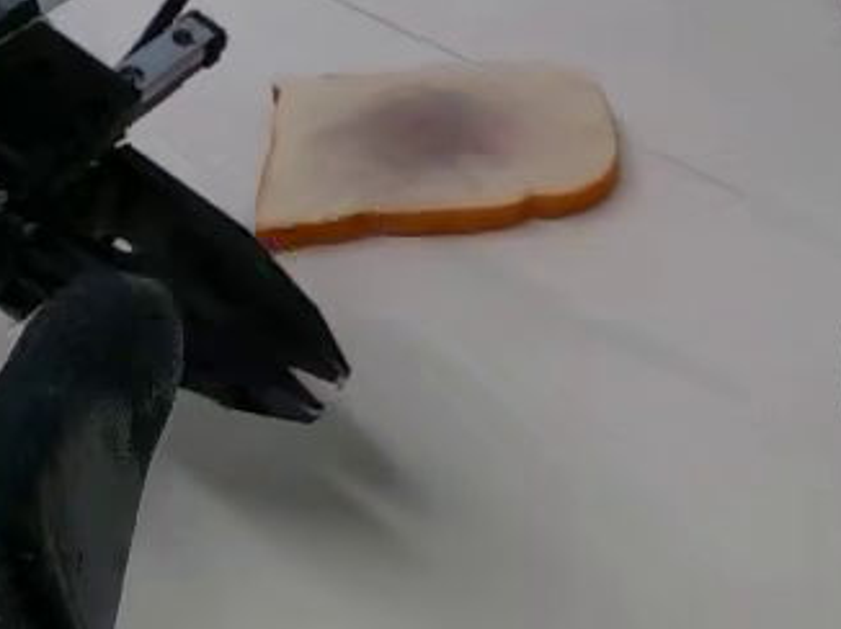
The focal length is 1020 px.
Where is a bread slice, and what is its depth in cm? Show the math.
Pixel: (452, 148)
Opposite edges: (266, 165), (615, 134)
Span in pixels = sqrt((615 - 266)^2 + (165 - 134)^2) = 350 px
Real span: about 13.9 cm
Depth = focal length * real span / span in pixels = 1020 * 13.9 / 350 = 40.5 cm
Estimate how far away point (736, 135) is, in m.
0.402
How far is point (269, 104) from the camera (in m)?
0.453
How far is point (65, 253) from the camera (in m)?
0.239
